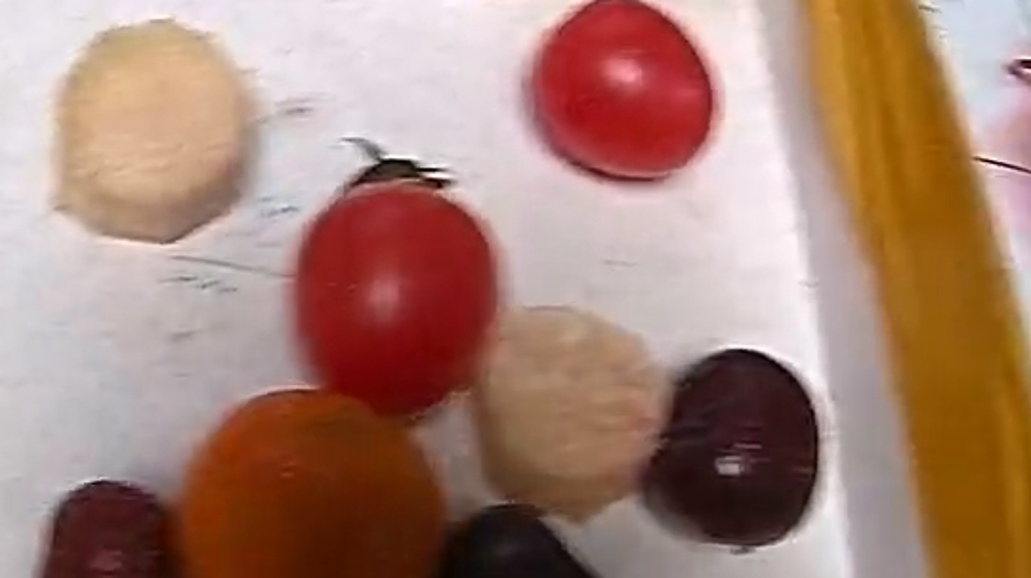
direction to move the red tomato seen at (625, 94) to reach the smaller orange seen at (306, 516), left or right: left
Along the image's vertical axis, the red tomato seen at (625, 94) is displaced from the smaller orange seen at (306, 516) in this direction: up.
